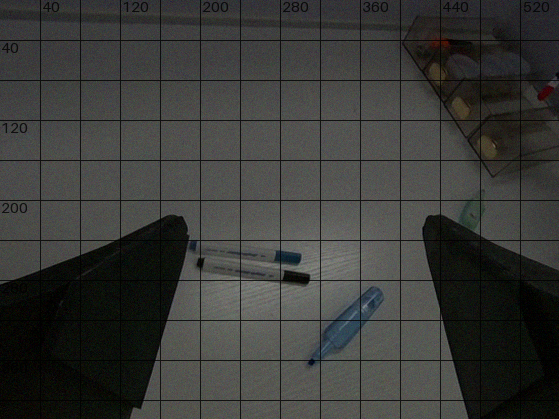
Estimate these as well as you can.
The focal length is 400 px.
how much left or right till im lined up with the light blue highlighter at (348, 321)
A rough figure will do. Right: 4 cm.
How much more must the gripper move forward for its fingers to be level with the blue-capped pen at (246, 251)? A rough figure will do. 13 cm.
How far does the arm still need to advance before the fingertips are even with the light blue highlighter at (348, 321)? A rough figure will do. 7 cm.
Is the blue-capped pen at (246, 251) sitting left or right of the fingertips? Left.
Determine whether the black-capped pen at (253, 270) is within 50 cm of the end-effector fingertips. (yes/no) Yes.
